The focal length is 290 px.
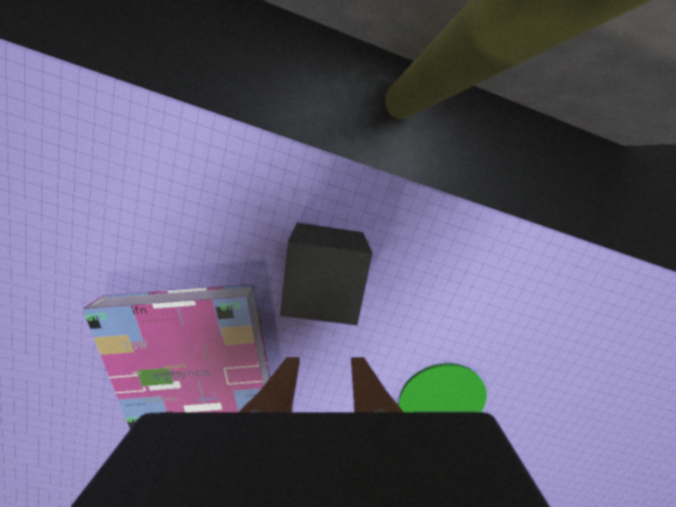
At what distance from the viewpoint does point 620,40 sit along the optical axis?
429 millimetres

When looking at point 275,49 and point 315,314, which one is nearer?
point 315,314

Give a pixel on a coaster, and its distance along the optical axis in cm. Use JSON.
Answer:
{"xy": [444, 390], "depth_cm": 27.9}

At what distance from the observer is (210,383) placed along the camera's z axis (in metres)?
0.244

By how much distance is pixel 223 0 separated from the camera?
693 mm

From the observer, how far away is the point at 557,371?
0.922ft

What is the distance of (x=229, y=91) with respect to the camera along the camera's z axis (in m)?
0.754

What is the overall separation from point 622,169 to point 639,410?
2.825ft

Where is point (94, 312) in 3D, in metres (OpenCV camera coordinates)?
(-0.184, 0.044, 0.219)

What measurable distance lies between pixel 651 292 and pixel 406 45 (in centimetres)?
67.8

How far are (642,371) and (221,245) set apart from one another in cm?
41.3

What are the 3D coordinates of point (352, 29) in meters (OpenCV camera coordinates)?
(0.034, -0.530, 0.686)

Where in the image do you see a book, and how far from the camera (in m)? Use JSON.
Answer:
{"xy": [181, 349], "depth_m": 0.232}

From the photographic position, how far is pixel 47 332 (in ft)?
0.820

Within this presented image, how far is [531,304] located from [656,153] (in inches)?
39.61

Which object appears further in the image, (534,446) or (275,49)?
(275,49)

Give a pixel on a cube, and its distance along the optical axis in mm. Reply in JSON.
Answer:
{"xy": [325, 274], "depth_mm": 184}

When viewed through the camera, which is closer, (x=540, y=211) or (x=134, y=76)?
(x=134, y=76)

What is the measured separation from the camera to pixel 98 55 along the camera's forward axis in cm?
72.0

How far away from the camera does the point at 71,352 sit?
0.843 ft
